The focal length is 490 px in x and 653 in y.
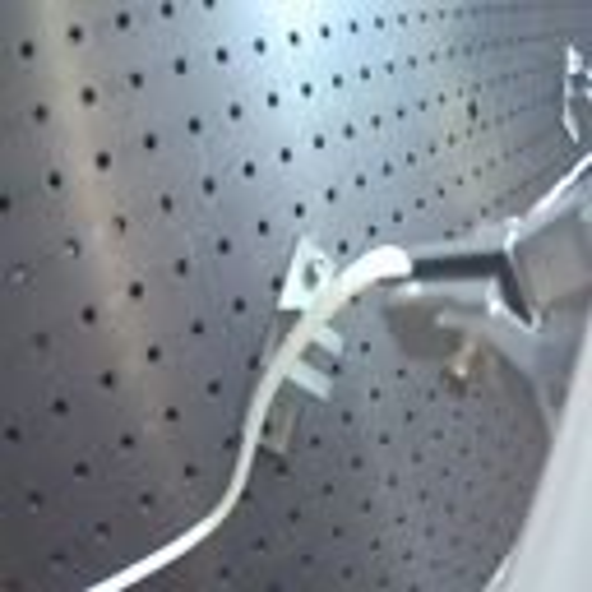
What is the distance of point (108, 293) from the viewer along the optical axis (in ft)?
0.697

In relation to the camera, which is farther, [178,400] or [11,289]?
[178,400]

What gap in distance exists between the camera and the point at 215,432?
0.795 ft

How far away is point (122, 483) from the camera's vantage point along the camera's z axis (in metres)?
0.215

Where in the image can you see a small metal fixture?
[302, 298]

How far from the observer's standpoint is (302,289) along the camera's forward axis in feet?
0.882

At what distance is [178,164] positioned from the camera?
232 millimetres

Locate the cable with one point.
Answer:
[256, 418]

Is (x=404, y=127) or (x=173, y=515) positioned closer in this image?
(x=173, y=515)

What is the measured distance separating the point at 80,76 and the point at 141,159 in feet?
0.140

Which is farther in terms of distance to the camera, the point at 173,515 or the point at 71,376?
the point at 173,515

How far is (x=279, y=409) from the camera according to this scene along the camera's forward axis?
10.24 inches

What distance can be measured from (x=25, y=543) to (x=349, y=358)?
19.4cm

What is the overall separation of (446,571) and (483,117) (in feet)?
0.907

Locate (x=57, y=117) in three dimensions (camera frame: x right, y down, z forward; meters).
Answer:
(-0.111, -0.062, 0.198)

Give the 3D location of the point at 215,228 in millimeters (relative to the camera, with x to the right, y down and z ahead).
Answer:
(-43, -27, 243)

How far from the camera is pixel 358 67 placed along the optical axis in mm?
297

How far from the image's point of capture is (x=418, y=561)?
1.077 feet

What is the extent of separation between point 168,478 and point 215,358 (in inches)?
2.02
